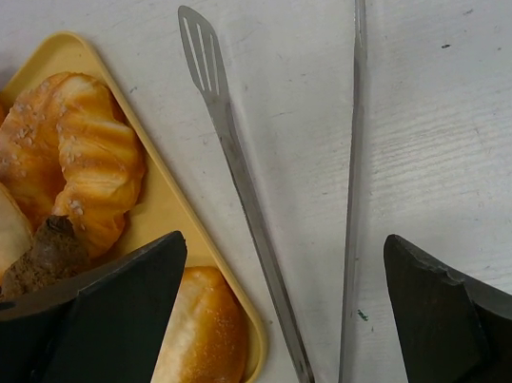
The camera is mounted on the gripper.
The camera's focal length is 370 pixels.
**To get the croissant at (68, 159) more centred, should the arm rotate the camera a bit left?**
Yes.

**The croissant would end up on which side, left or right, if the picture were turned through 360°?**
Left.

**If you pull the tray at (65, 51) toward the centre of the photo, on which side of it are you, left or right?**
Right.

